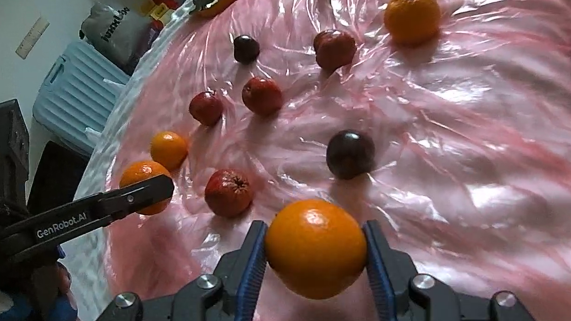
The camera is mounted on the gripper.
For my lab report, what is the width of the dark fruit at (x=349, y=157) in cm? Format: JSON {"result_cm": 2.7}
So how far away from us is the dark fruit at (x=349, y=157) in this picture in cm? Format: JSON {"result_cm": 15.3}
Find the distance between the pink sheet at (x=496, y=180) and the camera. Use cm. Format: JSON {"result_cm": 11.9}
